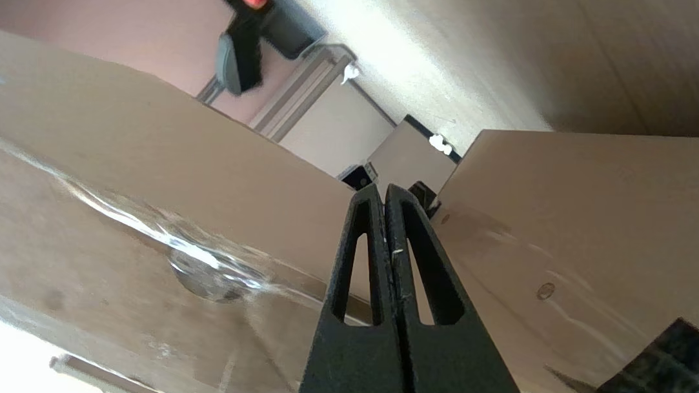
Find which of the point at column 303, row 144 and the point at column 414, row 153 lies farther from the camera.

point at column 303, row 144

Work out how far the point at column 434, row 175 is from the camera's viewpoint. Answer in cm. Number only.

94

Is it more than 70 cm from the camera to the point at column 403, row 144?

Yes.

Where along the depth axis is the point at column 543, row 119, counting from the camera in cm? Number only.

46

